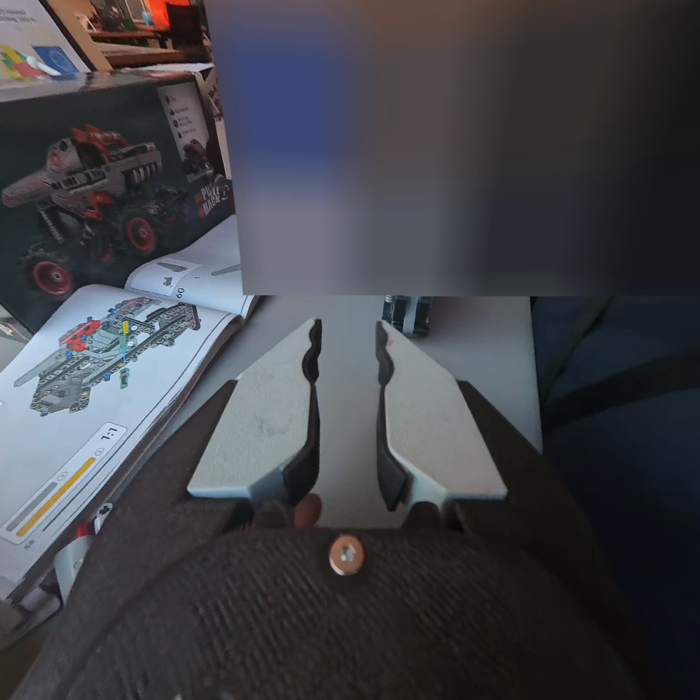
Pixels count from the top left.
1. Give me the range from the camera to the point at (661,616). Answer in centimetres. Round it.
Maybe 13 centimetres.
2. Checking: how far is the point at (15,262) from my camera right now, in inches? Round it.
About 8 inches.
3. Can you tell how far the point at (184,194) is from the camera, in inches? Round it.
Depth: 12 inches.
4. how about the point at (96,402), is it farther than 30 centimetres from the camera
Nope
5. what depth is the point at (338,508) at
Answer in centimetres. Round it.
It's roughly 16 centimetres from the lens.
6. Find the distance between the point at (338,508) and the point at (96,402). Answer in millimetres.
Somewhere around 171 millimetres.
